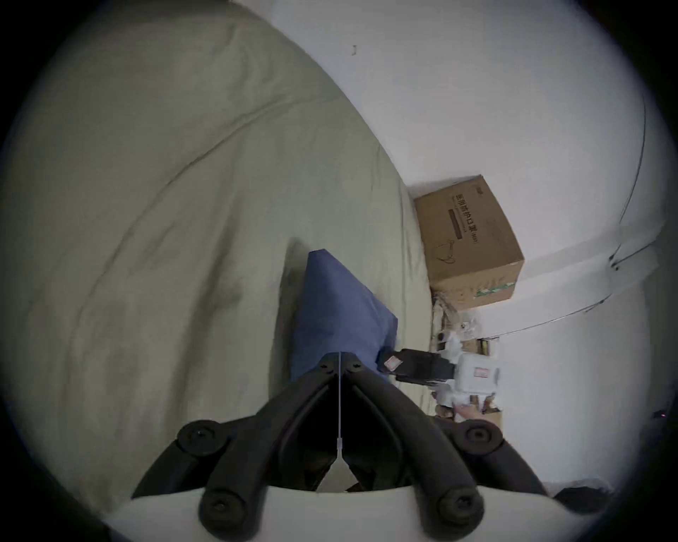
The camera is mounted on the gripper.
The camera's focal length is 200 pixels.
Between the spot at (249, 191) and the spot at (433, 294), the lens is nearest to the spot at (249, 191).
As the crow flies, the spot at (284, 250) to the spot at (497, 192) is 1459 mm.
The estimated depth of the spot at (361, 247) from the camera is 346 mm.
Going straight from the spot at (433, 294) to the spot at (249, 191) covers 934 mm.
